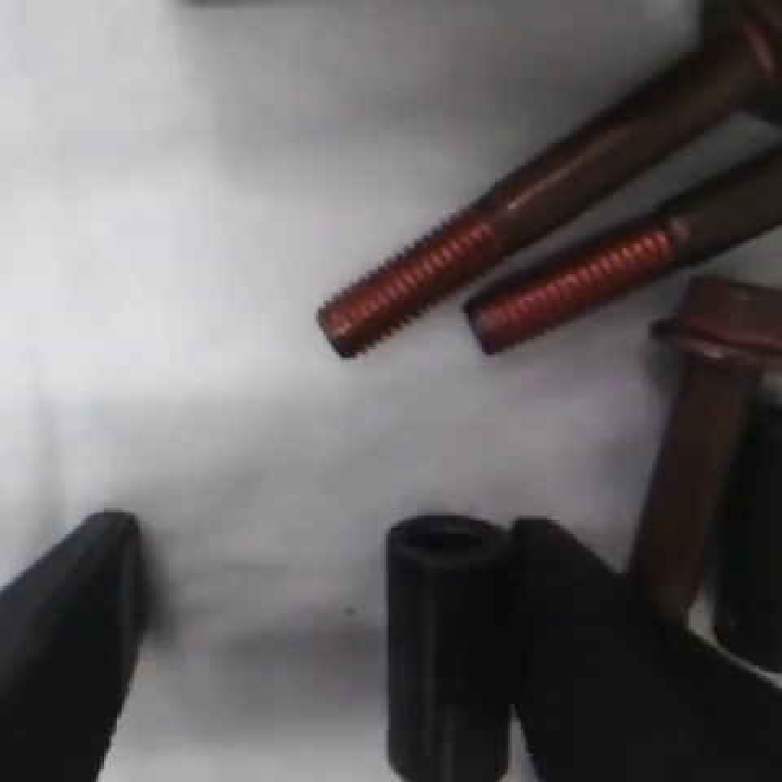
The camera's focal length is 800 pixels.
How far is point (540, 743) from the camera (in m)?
0.103
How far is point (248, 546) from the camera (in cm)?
12.4
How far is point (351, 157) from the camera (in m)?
0.115
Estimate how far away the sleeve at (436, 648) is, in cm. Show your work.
Real span: about 1.7 cm
Endpoints: (386, 648), (504, 648)
Span in the image = 504 - 386 = 118 px
Distance = focal length * real span / span in the image = 800 * 1.7 / 118 = 11.5 cm
